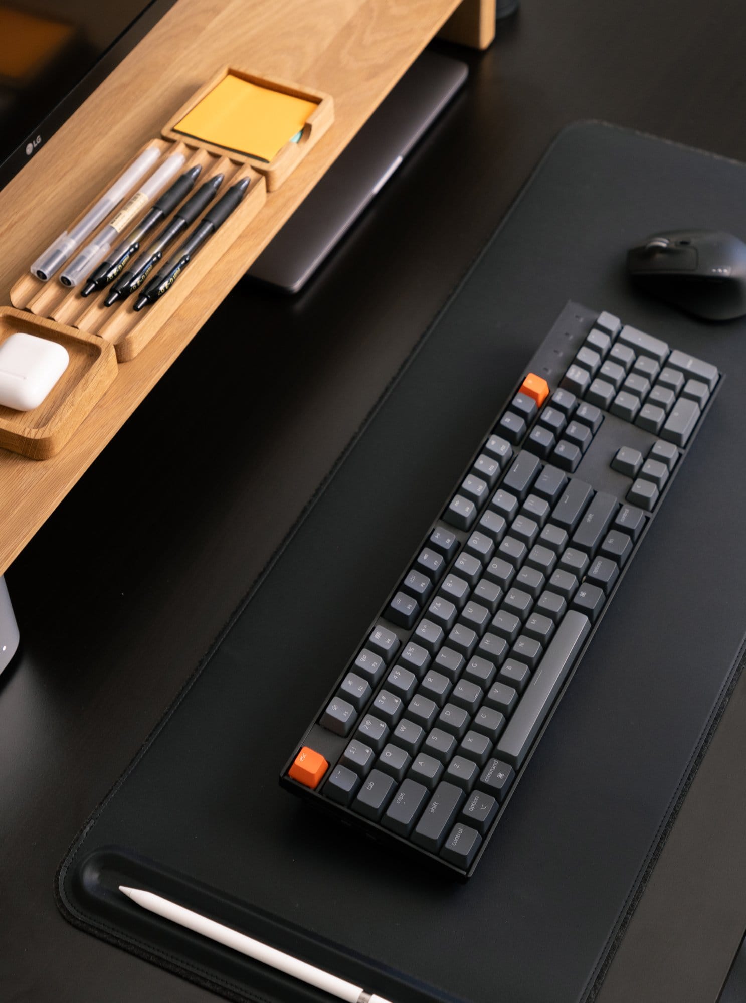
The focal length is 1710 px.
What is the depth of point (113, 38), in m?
1.169
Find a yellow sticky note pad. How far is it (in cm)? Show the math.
Pixel: (245, 118)
Edge pixels: (176, 122), (307, 117)
Apparent span = √((307 − 176)² + (122 − 117)²) = 131 px
Real span ≈ 9.1 cm
Depth = focal length × real span / apparent span = 1710 × 9.1 / 131 = 118.8 cm
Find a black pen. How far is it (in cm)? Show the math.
Pixel: (193, 243)
Edge pixels: (138, 309), (247, 177)
Apparent span = √((247 − 138)² + (309 − 177)²) = 171 px
Real span ≈ 11.2 cm
Depth = focal length × real span / apparent span = 1710 × 11.2 / 171 = 112.0 cm
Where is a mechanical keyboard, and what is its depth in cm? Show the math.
Pixel: (504, 592)
Edge pixels: (368, 832), (648, 335)
Apparent span = √((648 − 368)² + (832 − 335)²) = 570 px
Real span ≈ 36.8 cm
Depth = focal length × real span / apparent span = 1710 × 36.8 / 570 = 110.4 cm
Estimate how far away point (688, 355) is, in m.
1.217
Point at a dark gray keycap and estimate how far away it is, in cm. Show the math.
Pixel: (541, 692)
Edge pixels: (489, 792), (581, 614)
Apparent span = √((581 − 489)² + (792 − 614)²) = 200 px
Real span ≈ 12.6 cm
Depth = focal length × real span / apparent span = 1710 × 12.6 / 200 = 107.7 cm
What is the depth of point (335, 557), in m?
1.158
